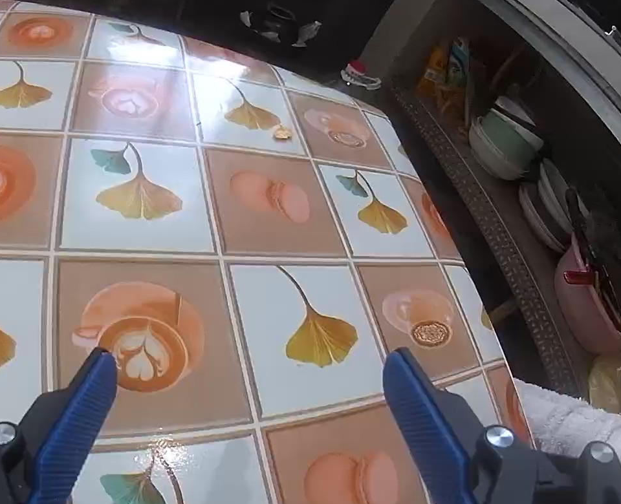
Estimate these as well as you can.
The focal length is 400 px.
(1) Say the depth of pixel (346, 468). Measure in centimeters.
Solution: 19.4
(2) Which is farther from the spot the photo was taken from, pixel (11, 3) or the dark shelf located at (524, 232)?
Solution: dark shelf located at (524, 232)
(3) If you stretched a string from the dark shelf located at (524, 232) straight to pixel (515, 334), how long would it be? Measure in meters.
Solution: 0.250
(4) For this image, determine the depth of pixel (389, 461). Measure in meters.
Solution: 0.209
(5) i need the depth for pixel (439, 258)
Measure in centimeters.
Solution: 34.4
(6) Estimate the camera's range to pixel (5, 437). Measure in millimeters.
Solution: 58
